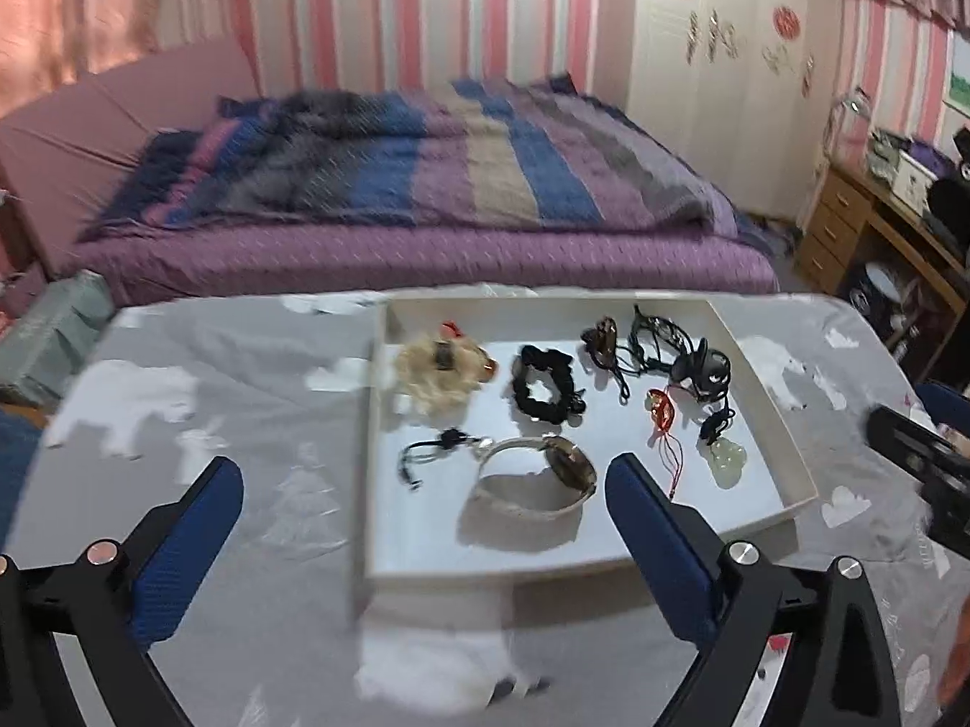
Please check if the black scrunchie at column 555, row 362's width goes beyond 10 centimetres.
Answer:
No.
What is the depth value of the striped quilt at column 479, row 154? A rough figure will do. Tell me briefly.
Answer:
It's roughly 137 centimetres from the lens.
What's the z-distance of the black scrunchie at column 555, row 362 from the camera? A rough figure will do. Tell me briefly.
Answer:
The camera is 36 centimetres from the black scrunchie at column 555, row 362.
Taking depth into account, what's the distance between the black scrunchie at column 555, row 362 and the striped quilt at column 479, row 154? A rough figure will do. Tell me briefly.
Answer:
119 centimetres
